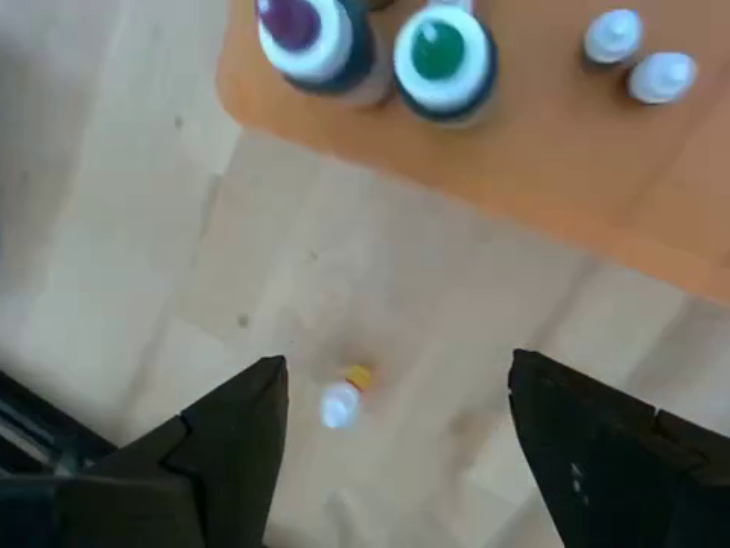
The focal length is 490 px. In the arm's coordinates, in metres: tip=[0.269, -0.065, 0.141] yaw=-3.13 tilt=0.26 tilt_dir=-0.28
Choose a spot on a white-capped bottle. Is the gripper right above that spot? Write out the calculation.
White-capped bottle: at (665, 75)
Going straight down, the gripper lands at: (444, 237)
Error right in the image: about 0.081 m
Error up in the image: about 0.071 m
Image right, in the arm's axes = (cos(yaw), sin(yaw)) = (cos(-3.13), sin(-3.13)) = (-1.000, -0.012)
Image up, in the arm's axes = (-sin(yaw), cos(yaw)) = (0.012, -1.000)
Move = error right * image right + error up * image up = 0.081 * (-1.000, -0.012) + 0.071 * (0.012, -1.000) = (-0.080, -0.072) m
Target = tip + move = (0.269, -0.065) + (-0.080, -0.072) = (0.189, -0.137) m
Distance to move = sqrt((-0.080)^2 + (-0.072)^2) = 0.108 m
Lined up (within 0.02 m)? 0.108 >= 0.02, so no
